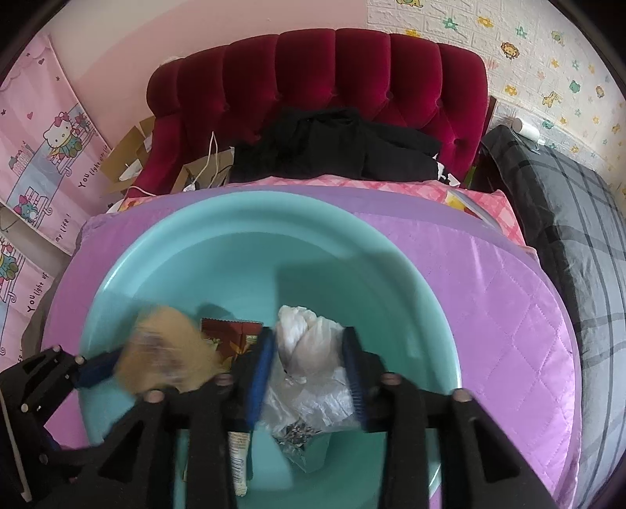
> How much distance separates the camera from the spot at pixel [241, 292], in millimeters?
216 mm
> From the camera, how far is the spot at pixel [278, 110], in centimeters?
66 cm
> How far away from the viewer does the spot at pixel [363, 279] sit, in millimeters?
150 mm
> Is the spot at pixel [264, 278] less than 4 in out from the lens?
no
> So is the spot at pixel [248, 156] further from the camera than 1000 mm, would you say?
no
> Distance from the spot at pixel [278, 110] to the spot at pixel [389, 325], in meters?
0.78 m
